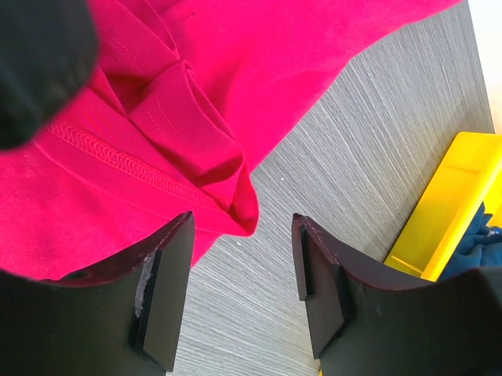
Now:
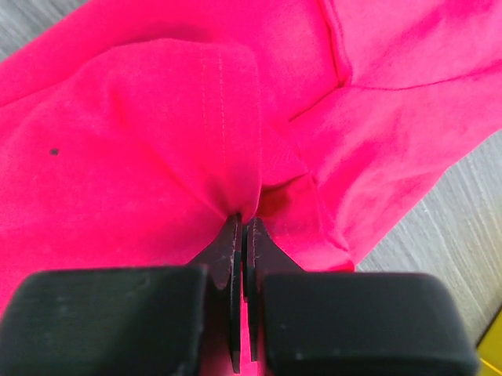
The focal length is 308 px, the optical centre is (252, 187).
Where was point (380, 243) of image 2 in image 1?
[282, 147]
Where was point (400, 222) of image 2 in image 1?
[300, 126]
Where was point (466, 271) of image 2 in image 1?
[375, 177]
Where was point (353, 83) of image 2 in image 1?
out of view
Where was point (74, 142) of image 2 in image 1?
out of view
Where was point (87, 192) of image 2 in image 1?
out of view
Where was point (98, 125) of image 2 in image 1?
out of view
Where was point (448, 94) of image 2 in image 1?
out of view
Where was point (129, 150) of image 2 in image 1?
out of view
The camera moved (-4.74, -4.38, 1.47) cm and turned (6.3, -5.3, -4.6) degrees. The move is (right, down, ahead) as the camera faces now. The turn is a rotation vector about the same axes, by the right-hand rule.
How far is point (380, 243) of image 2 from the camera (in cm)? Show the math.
Match in image 1: (282, 147)
Lens distortion: small
With the camera's turn undone = (282, 147) rotated by (-6.3, 5.3, 4.6) degrees = (313, 184)
Shift in x = 313 - 380 = -67 px
Pixels from centre = 313 - 252 = 61 px
Depth = (focal length × move right - pixels from centre × move ahead) / shift = (308 × (-4.74) - 61 × 1.47) / (-67) = (-1459.92 - 89.67) / (-67) = -1549.59 / (-67) = 23.1 cm
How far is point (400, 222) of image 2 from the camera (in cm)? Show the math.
Match in image 1: (300, 126)
Lens distortion: small
With the camera's turn undone = (300, 126) rotated by (-6.3, 5.3, 4.6) degrees = (332, 165)
Shift in x = 332 - 400 = -68 px
Pixels from centre = 332 - 252 = 80 px
Depth = (focal length × move right - pixels from centre × move ahead) / shift = (308 × (-4.74) - 80 × 1.47) / (-68) = (-1459.92 - 117.6) / (-68) = -1577.52 / (-68) = 23.2 cm
